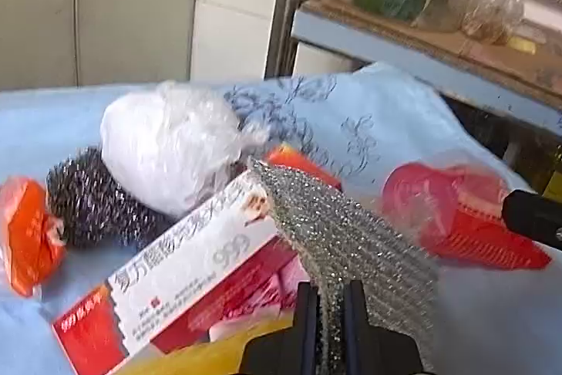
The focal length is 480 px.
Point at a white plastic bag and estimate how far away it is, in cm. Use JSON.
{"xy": [173, 143], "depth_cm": 19.2}
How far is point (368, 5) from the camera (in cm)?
54.3
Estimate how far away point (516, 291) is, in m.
0.268
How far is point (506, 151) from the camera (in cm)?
89.8
